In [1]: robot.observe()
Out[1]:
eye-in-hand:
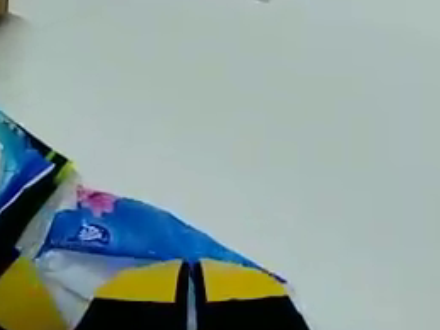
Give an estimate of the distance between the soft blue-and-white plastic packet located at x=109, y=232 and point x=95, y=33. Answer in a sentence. The distance separating the soft blue-and-white plastic packet located at x=109, y=232 and point x=95, y=33 is roughly 0.218 m.
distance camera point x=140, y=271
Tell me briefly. Point x=140, y=271 lies at roughly 0.100 m from the camera.
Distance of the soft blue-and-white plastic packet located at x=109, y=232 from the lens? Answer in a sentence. The distance between the camera and the soft blue-and-white plastic packet located at x=109, y=232 comes out to 0.156 m.
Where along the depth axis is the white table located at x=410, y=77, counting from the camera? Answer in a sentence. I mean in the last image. The camera is separated from the white table located at x=410, y=77 by 0.254 m.
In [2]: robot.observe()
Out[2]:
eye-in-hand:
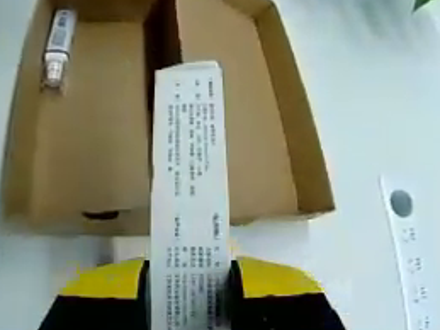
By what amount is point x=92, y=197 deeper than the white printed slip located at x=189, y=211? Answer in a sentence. Relative to the camera, point x=92, y=197 is deeper than the white printed slip located at x=189, y=211 by 0.218 m.
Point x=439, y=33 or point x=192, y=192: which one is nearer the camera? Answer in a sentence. Between point x=192, y=192 and point x=439, y=33, the nearer to the camera turns out to be point x=192, y=192.
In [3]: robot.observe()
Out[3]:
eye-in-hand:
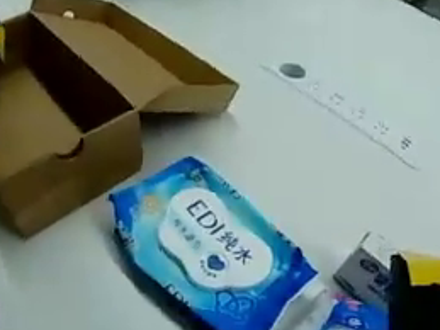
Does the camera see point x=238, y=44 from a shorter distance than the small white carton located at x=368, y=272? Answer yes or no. no
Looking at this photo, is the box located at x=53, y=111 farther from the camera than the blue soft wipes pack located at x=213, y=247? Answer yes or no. yes
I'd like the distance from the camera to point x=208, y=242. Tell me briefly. From the lens, point x=208, y=242 is about 0.307 m away.
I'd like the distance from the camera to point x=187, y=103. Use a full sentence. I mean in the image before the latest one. The distance between the camera and point x=187, y=103 comes out to 0.136 m.
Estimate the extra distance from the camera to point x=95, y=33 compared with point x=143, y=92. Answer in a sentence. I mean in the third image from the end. The depth gap between point x=143, y=92 and the farther point x=95, y=33 is 0.041 m.
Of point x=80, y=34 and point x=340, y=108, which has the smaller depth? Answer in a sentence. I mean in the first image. Of the two, point x=80, y=34 and point x=340, y=108, the one nearest the camera is point x=340, y=108.
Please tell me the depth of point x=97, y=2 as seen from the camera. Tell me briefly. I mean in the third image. Point x=97, y=2 sits 0.532 m from the camera.
